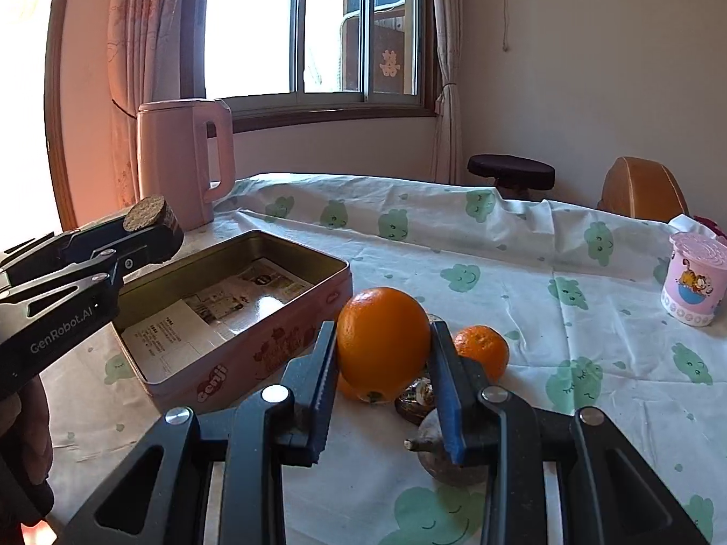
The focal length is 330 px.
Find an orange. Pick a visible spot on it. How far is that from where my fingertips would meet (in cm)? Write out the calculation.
Where the fingertips would meet: at (383, 336), depth ≈ 12.9 cm
Orange: at (381, 332), depth ≈ 9.8 cm
Forward = object depth − fingertip depth = 9.8 − 12.9 = -3.1 cm
Right of the fingertips ≈ -0.1 cm
Down from the fingertips ≈ -1.0 cm
Distance = √(forward² + right² + down²) = √((-3.1)² + (-0.1)² + (-1.0)²) = 3.3 cm
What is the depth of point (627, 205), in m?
1.027
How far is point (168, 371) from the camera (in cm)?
21.0
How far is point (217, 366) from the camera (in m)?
0.182
